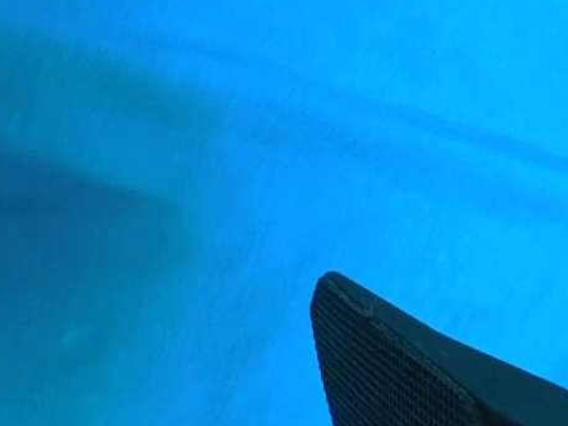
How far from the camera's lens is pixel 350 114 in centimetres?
18.8

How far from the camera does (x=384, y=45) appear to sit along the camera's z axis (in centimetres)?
18.8

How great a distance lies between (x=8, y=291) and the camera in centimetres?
15.7

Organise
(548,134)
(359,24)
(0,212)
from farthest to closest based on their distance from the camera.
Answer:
(548,134) > (359,24) > (0,212)

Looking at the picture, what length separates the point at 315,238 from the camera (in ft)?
0.630

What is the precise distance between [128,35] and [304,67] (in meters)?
0.041

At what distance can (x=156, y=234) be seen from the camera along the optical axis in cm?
17.1

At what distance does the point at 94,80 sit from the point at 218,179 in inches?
1.40

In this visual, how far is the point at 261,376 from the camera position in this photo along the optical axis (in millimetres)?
194

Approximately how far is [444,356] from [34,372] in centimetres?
9.2

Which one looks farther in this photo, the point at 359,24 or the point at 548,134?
the point at 548,134

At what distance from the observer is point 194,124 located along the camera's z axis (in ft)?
0.555

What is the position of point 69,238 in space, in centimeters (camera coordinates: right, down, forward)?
(-4.3, 0.5, 16.1)

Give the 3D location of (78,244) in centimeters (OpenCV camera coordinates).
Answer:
(-4.2, 0.7, 16.2)

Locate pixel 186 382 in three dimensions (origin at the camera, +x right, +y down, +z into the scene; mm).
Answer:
(-22, 38, 184)

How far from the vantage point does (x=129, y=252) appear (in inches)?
6.64

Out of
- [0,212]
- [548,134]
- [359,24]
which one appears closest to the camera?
[0,212]

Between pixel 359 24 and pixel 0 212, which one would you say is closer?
pixel 0 212

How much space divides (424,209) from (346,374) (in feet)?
0.259

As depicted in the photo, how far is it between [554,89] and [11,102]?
136 millimetres

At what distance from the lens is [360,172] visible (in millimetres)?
194
